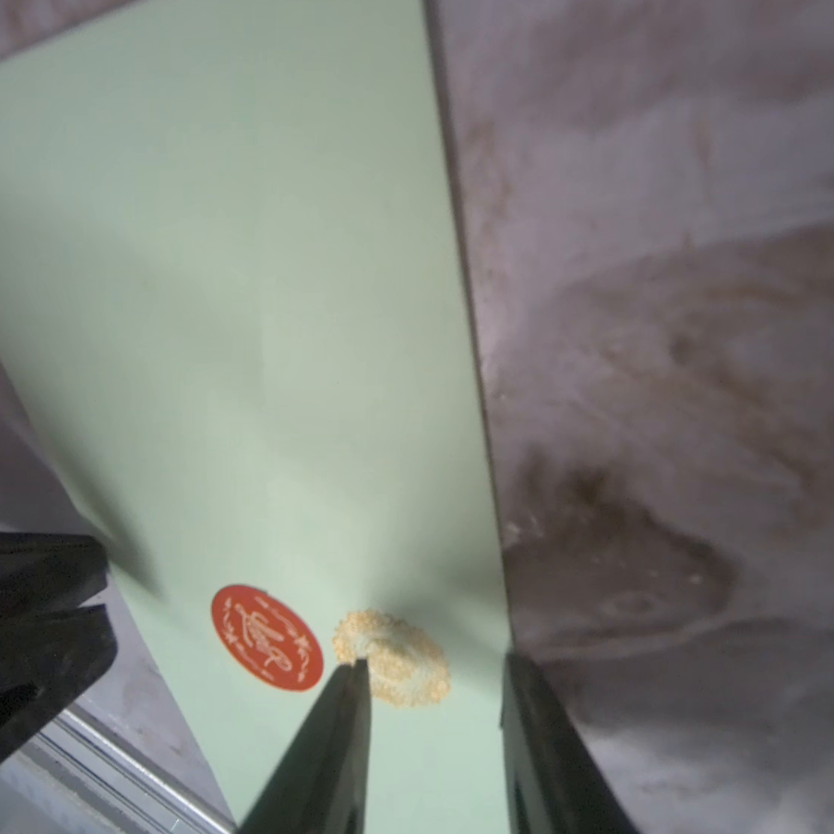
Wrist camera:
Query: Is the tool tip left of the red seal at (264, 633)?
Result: no
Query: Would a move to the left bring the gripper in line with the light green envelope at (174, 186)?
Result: yes
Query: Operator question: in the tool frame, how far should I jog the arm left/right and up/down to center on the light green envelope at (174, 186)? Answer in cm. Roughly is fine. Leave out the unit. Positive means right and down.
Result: -4, -8
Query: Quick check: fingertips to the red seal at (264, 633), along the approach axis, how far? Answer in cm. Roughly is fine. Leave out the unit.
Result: 2
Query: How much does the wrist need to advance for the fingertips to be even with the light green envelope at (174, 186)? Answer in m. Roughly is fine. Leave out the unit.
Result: 0.02
